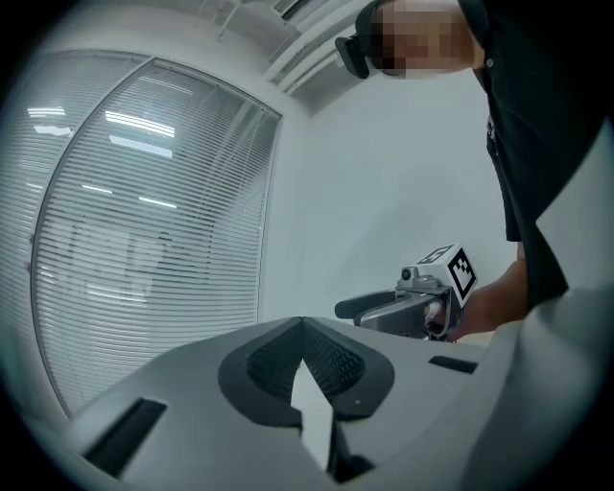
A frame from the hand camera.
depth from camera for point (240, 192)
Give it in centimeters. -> The depth is 71.7 cm.
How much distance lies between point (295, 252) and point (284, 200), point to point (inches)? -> Approximately 13.7 in.
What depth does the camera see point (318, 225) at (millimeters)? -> Roughly 931 mm.
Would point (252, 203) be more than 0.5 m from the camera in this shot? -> Yes
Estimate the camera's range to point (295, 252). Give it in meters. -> Point (295, 252) sits about 0.940 m away.
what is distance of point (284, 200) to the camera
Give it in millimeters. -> Around 916 mm.
